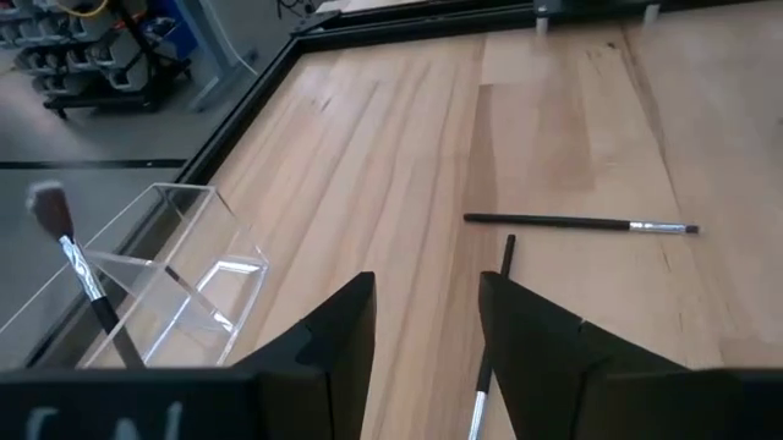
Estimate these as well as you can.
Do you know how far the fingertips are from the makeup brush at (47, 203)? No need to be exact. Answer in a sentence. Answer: Distance from the claw tips to the makeup brush at (47, 203) is estimated at 23 cm.
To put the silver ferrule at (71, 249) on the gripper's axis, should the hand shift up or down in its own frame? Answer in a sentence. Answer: In the end effector's frame, pointing straight at the silver ferrule at (71, 249) requires the gripper to move down.
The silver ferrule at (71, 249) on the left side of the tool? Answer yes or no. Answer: yes
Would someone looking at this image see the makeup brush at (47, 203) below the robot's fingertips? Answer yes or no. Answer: No.
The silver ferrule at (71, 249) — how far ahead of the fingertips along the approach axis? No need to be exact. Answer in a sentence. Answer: The along-axis distance from the fingertips to the silver ferrule at (71, 249) works out to 10 cm.
